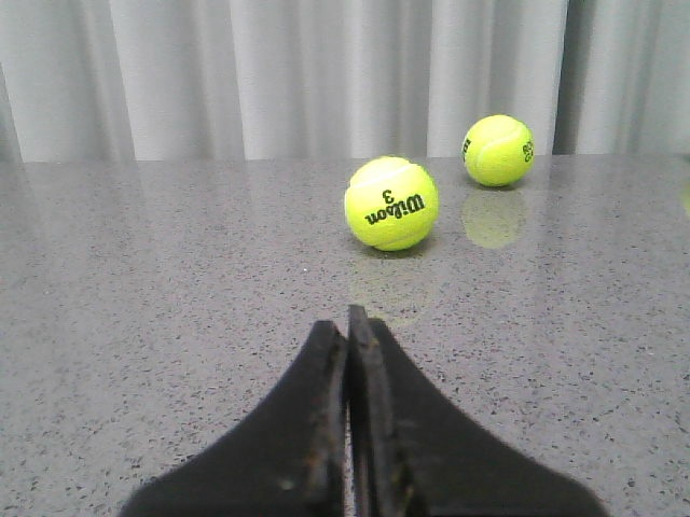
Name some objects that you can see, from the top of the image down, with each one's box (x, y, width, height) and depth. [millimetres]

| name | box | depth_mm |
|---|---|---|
| yellow tennis ball | [463, 114, 72, 72] | 504 |
| yellow tennis ball | [344, 156, 95, 95] | 373 |

